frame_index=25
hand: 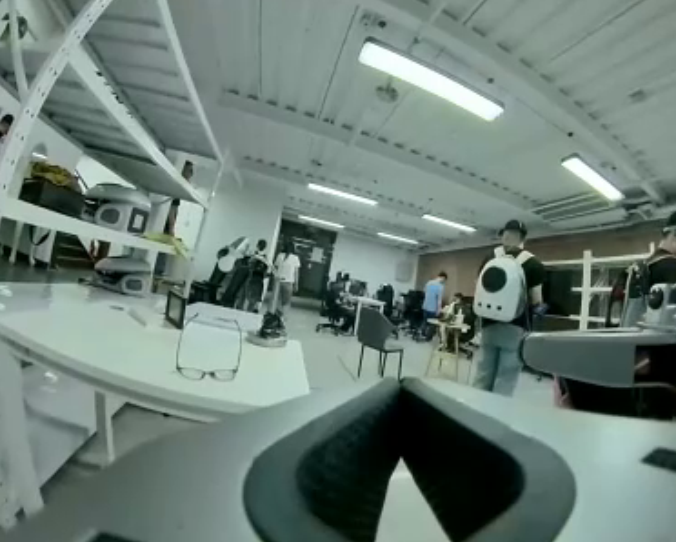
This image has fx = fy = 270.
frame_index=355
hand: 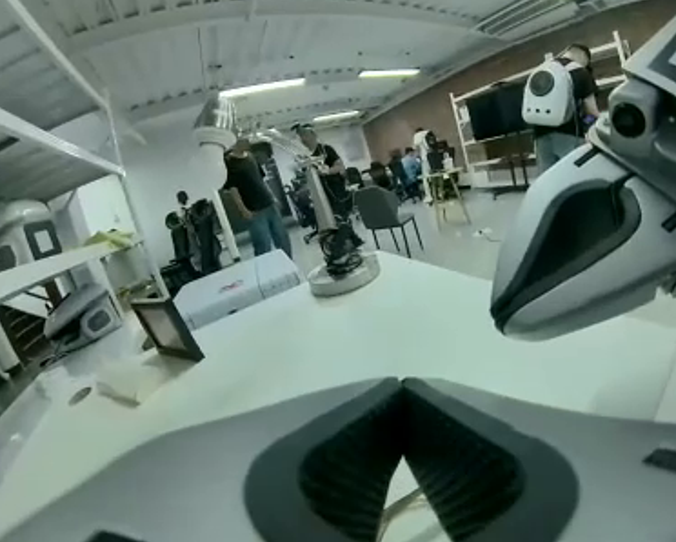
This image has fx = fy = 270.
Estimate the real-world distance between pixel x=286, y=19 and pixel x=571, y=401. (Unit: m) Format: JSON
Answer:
{"answer_m": 3.67}
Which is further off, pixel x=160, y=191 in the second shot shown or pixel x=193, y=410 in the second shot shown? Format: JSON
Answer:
{"answer": "pixel x=160, y=191 in the second shot shown"}
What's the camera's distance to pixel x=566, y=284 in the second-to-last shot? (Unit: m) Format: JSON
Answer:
{"answer_m": 3.47}
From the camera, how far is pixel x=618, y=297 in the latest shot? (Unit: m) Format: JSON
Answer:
{"answer_m": 0.07}
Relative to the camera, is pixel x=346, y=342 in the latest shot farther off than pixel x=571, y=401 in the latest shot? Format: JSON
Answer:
{"answer": true}
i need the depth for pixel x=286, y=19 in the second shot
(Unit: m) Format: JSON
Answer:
{"answer_m": 2.33}
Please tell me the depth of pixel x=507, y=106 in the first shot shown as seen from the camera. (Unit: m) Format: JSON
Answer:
{"answer_m": 1.97}
